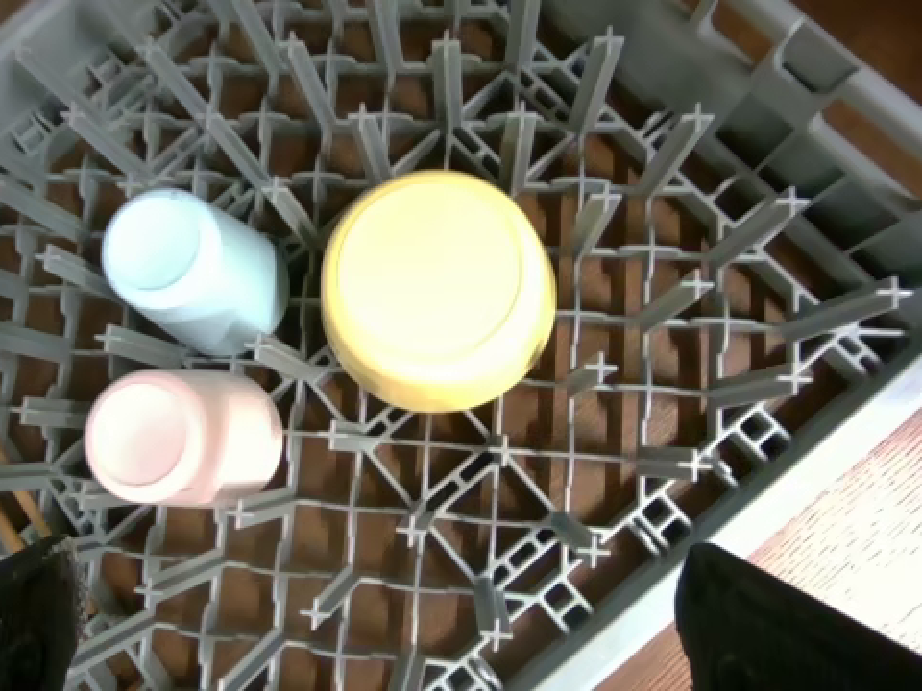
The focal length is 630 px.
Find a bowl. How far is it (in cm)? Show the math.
Location: (436, 288)
Edges: (438, 169), (438, 413)
Span in pixels = 413 - 169 = 244 px
True span: about 11.4 cm
Distance = focal length * true span / span in pixels = 630 * 11.4 / 244 = 29.4 cm
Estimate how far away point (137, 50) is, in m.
0.378
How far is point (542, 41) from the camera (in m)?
0.377
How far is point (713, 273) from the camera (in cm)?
34.1
